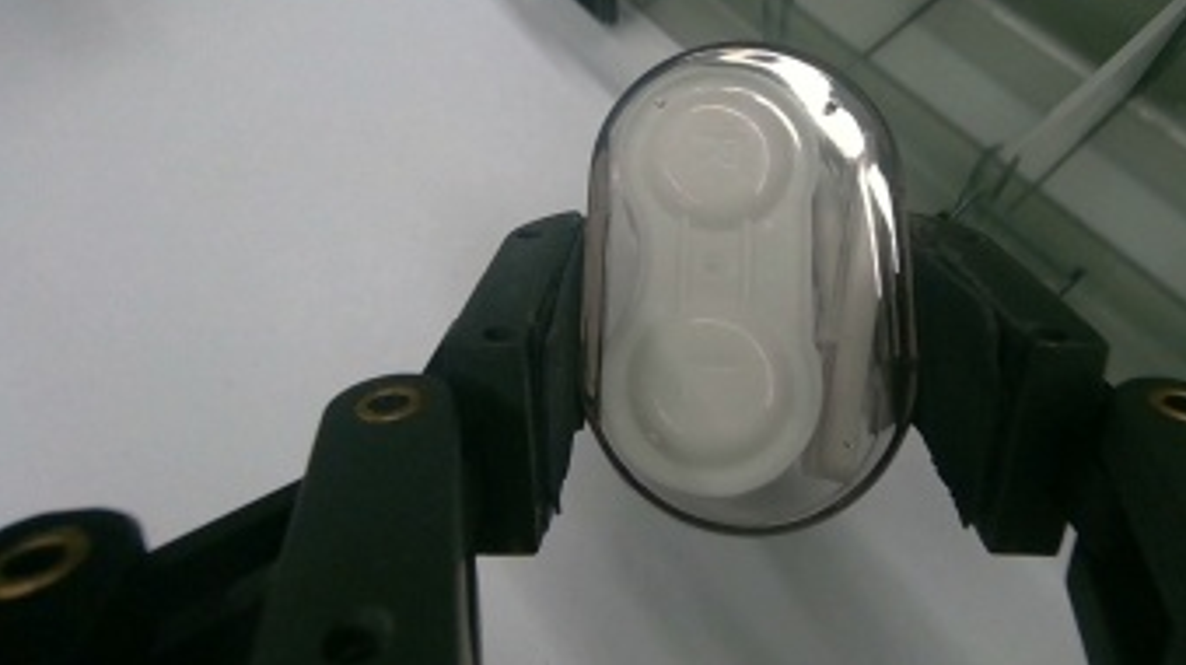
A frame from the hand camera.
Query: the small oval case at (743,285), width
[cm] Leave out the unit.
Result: 3.7
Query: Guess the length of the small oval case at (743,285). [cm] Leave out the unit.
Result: 5.6
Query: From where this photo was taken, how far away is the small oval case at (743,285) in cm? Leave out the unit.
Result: 8.1
